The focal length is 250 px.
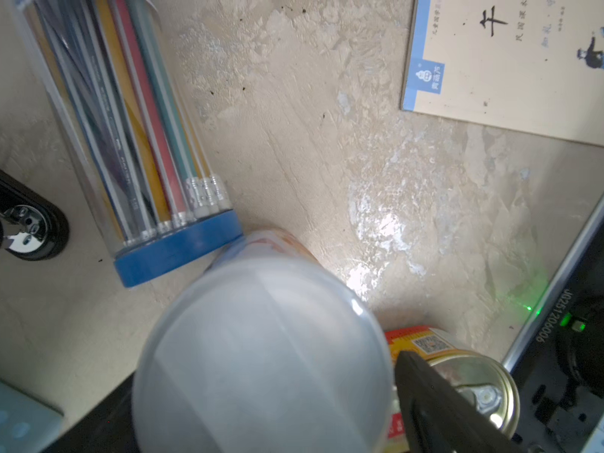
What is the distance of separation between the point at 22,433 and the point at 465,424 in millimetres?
229

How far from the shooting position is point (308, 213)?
0.580ft

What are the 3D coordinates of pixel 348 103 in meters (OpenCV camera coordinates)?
(0.031, -0.080, 0.176)

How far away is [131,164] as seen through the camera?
0.107 meters

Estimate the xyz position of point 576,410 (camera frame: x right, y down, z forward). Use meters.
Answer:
(0.206, 0.129, 0.204)

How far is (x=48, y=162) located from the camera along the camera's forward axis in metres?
0.150

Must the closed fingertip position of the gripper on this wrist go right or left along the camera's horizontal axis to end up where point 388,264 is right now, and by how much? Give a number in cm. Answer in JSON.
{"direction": "right", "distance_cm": 6.7}

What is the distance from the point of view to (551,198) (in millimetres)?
203

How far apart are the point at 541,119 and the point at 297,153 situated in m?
0.184

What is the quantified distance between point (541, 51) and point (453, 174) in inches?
4.17

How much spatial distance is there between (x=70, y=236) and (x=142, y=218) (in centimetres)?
9.2

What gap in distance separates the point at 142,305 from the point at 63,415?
8.6 centimetres

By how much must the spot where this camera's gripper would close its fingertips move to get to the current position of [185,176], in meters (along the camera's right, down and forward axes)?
(-0.048, -0.069, 0.015)

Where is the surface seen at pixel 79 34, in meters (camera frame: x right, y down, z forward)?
(-0.097, -0.078, 0.103)

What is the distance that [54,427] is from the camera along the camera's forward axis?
157mm

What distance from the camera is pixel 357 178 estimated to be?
0.591 ft

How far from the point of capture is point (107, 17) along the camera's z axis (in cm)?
10.3

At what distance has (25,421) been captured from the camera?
149 mm

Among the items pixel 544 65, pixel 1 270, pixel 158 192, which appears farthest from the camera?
pixel 544 65

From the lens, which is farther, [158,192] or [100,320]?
[100,320]

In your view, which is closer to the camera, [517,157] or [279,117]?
[279,117]

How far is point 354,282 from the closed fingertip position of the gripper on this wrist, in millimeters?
98

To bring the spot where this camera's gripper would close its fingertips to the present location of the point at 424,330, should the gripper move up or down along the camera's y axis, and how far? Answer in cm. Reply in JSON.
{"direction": "down", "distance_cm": 1.9}

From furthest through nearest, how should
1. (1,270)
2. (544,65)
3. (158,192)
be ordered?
(544,65)
(1,270)
(158,192)

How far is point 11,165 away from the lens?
147mm

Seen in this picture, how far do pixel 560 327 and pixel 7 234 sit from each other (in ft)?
1.207

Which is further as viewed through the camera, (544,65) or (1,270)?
(544,65)
